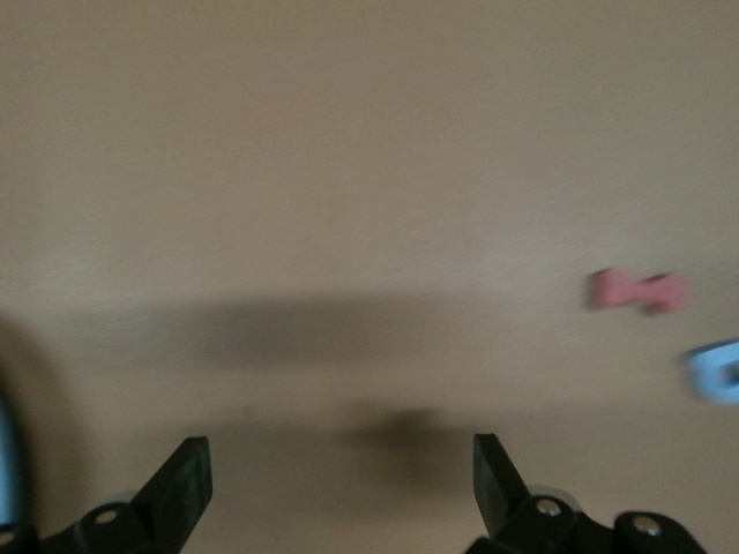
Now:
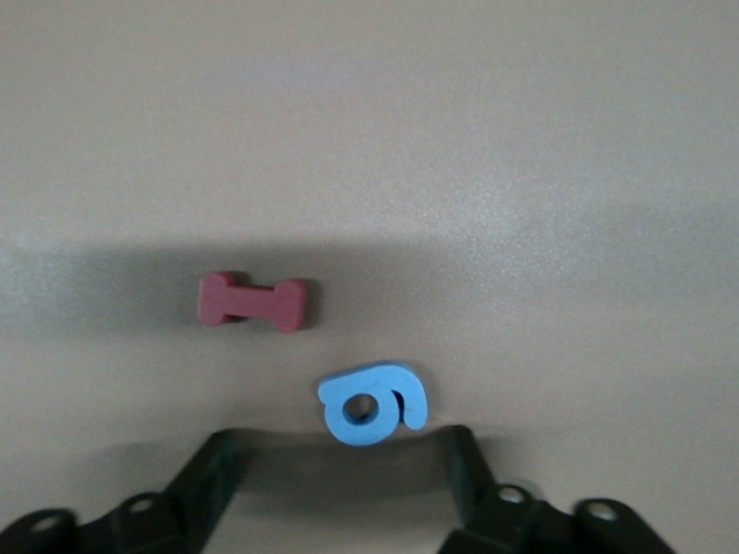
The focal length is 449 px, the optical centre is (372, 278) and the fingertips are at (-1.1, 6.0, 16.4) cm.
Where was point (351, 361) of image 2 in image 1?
[726, 335]
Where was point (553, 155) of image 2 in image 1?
out of view
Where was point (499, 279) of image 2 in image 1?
out of view
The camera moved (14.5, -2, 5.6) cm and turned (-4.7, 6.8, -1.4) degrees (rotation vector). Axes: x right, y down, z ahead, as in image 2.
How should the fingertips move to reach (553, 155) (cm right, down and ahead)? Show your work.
In image 1: out of view, so can't triangulate
Depth ≈ 14.8 cm
Right of the camera = (x − centre x) × depth / focal length = (553 − 372) × 14.8 / 449 = 6.0 cm
Down from the camera = (y − centre y) × depth / focal length = (155 − 278) × 14.8 / 449 = -4.1 cm
Offset = (right, down, depth) − fingertips = (6.0, -4.1, 14.8) − (-1.1, 6.0, 16.4) = (7.1, -10.1, -1.6) cm
Would the fingertips close on that exact spot? no
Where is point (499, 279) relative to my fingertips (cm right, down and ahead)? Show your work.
In image 1: out of view, so can't triangulate
Depth ≈ 14.9 cm
Right of the camera = (x − centre x) × depth / focal length = (499 − 372) × 14.9 / 449 = 4.2 cm
Down from the camera = (y − centre y) × depth / focal length = (279 − 278) × 14.9 / 449 = 0.0 cm
Offset = (right, down, depth) − fingertips = (4.2, 0.0, 14.9) − (-1.1, 6.0, 16.4) = (5.3, -6.0, -1.5) cm
Would the fingertips close on that exact spot? no
